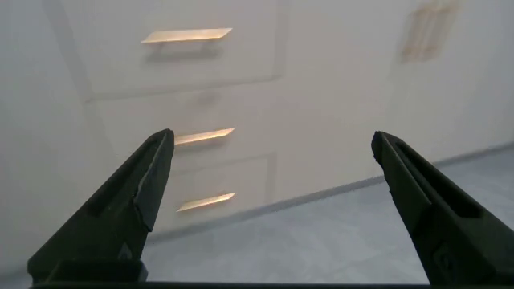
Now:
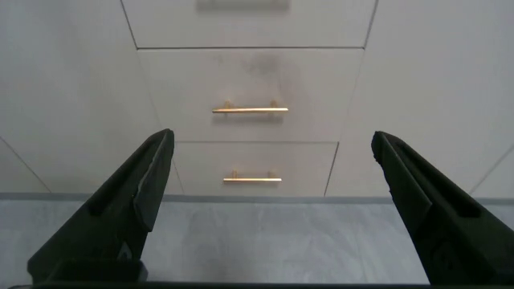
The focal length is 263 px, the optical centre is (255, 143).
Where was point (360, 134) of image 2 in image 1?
[285, 144]
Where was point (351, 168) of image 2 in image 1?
[283, 174]
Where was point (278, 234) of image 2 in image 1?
[237, 248]
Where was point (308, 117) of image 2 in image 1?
[245, 137]
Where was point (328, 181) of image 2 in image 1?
[268, 190]
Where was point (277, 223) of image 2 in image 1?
[234, 239]
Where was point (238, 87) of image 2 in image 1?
[185, 121]
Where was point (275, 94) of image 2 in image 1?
[216, 122]
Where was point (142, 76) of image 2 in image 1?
[94, 124]
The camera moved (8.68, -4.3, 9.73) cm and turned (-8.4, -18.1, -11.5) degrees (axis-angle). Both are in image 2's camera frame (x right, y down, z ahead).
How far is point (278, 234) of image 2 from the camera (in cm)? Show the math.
In image 1: (237, 248)
Lens distortion: small
Without the rotation = (237, 248) rotated by (8.4, 18.1, 11.5) degrees = (303, 210)
Parallax in x = 303 − 278 = 25 px
Pixels from centre = 303 − 255 = 48 px
Depth = (focal length × move right − pixels from centre × move ahead) ÷ parallax = (263 × 8.68 − 48 × 9.73) ÷ 25 = (2282.84 − 467.04) ÷ 25 = 1815.8 ÷ 25 = 72.6 cm
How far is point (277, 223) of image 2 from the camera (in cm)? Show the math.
In image 1: (234, 239)
Lens distortion: small
Without the rotation = (234, 239) rotated by (8.4, 18.1, 11.5) degrees = (302, 201)
Parallax in x = 302 − 277 = 25 px
Pixels from centre = 302 − 255 = 47 px
Depth = (focal length × move right − pixels from centre × move ahead) ÷ parallax = (263 × 8.68 − 47 × 9.73) ÷ 25 = (2282.84 − 457.31) ÷ 25 = 1825.53 ÷ 25 = 73.0 cm
